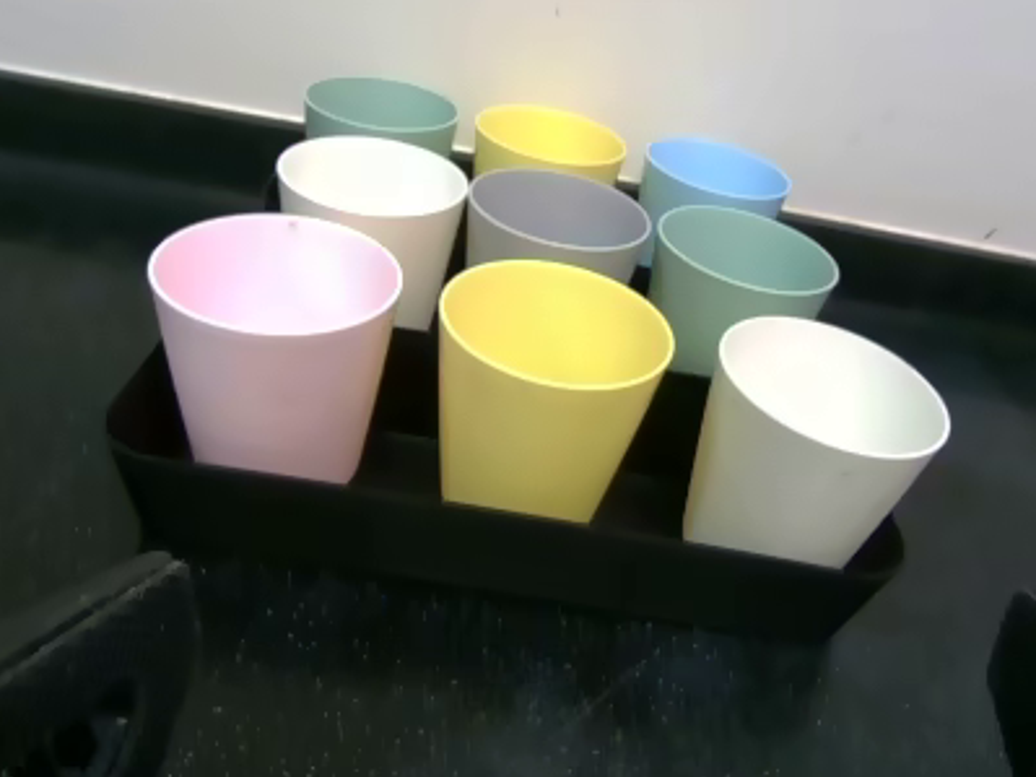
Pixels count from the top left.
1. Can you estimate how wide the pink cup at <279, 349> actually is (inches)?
2.6 in
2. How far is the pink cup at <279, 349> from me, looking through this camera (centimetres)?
24.1 cm
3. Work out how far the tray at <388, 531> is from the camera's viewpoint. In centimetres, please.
26.9 cm
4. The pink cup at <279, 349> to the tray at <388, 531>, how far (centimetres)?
6.9 cm
